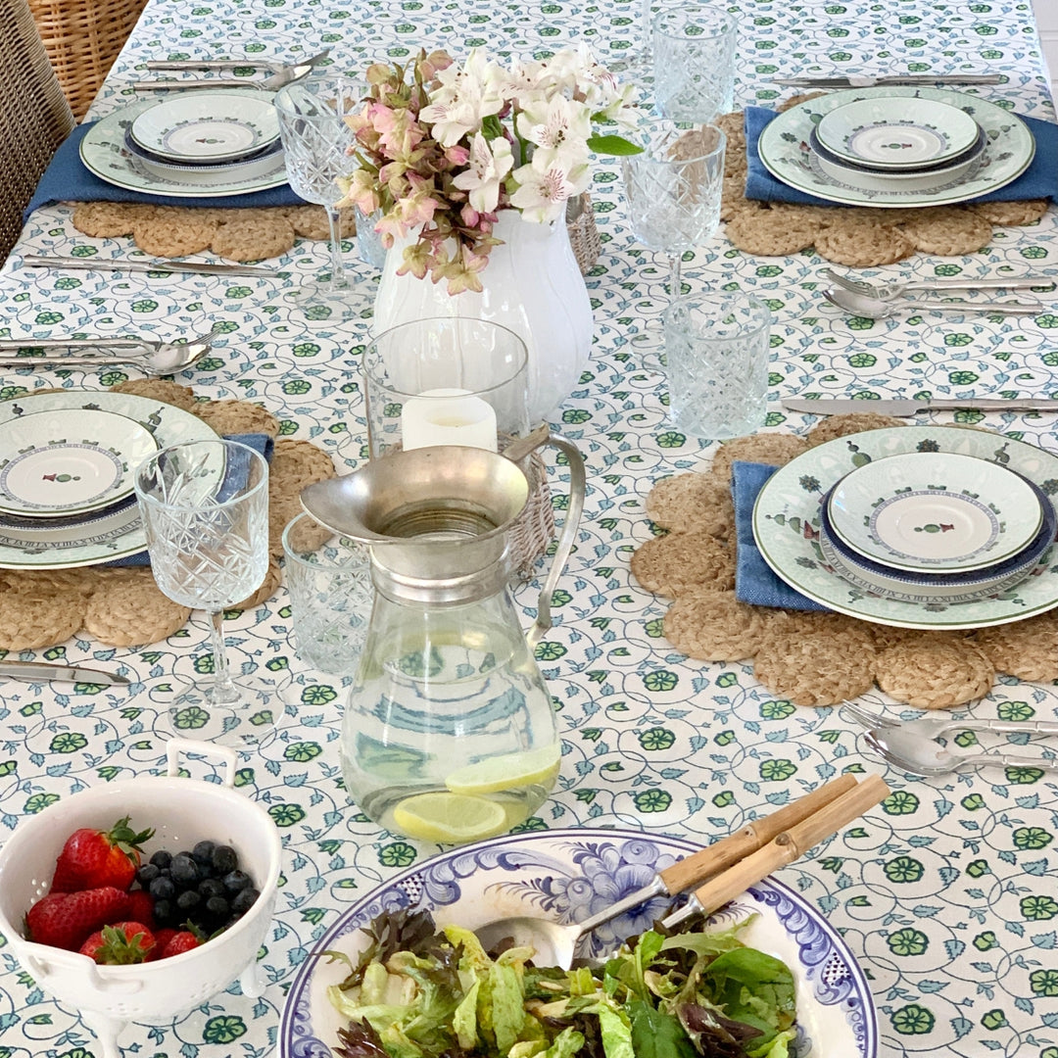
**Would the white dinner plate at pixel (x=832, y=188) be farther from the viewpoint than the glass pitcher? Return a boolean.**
true

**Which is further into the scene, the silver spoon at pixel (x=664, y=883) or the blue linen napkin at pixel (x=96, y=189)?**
the blue linen napkin

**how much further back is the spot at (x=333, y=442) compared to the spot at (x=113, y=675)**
0.24 meters

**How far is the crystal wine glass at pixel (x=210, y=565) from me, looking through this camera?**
1.48 meters

